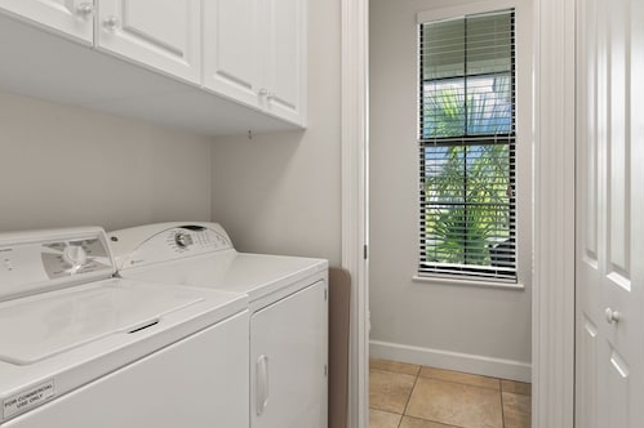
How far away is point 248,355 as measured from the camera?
115 cm

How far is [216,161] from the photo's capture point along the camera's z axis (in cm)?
217

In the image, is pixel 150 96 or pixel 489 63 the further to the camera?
pixel 489 63

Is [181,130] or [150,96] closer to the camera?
[150,96]

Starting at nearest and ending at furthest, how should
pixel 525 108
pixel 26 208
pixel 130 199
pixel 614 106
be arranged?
pixel 614 106, pixel 26 208, pixel 130 199, pixel 525 108

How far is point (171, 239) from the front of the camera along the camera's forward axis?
65.1 inches

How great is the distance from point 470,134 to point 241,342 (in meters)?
2.19

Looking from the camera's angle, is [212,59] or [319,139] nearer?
[212,59]

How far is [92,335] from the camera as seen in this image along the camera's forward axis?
30.5 inches

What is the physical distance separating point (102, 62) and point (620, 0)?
4.37 feet

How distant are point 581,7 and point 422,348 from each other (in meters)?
2.23

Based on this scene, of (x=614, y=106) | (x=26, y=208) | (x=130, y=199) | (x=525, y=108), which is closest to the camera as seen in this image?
(x=614, y=106)

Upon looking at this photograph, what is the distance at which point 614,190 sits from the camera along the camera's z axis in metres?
1.02

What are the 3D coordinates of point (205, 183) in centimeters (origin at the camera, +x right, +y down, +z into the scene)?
(-64, -17, 216)

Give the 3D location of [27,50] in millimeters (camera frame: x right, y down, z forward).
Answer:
(-705, -392, 919)

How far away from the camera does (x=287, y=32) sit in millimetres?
1769

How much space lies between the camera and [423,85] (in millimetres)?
2795

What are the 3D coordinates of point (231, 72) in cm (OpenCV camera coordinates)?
(-33, -51, 140)

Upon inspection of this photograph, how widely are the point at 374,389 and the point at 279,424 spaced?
1252 mm

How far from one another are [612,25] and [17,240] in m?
1.72

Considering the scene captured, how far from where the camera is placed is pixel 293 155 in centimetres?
200

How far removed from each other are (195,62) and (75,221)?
0.75m

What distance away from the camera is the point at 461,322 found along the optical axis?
2.73 metres
